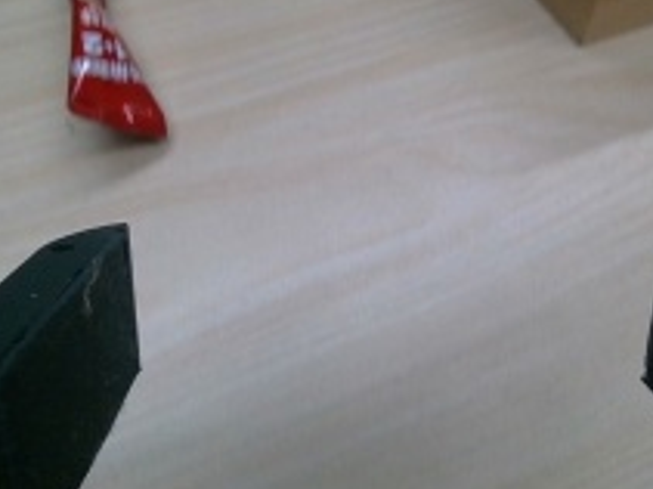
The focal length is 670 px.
the red foil sachet at 88,10 to the spot at pixel 283,103 straight line: 6 centimeters.
3D dist the spot at pixel 481,280 to the spot at pixel 193,444: 8 centimeters.
measured depth of the spot at pixel 72,69: 18 centimeters.
the spot at pixel 193,444 range from camera: 15 centimeters.
